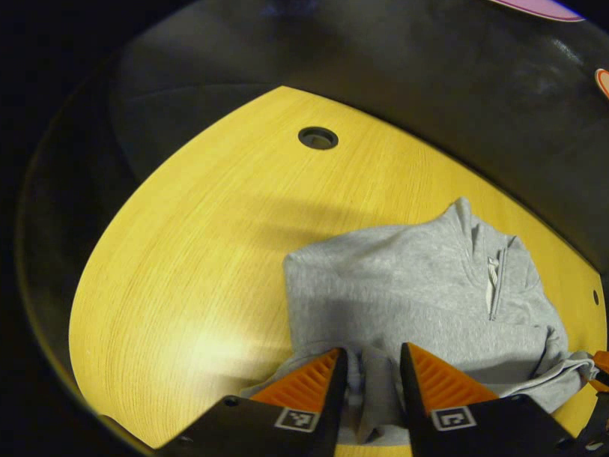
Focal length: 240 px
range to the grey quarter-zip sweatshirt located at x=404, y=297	18.7 centimeters.
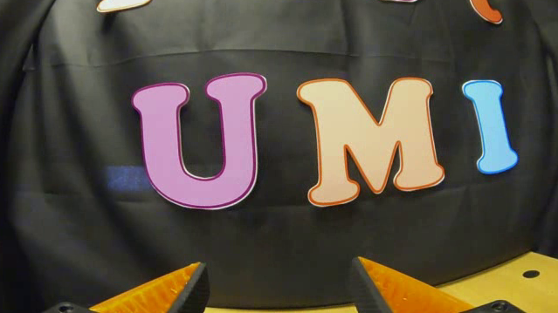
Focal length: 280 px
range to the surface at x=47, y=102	53.5 centimeters.
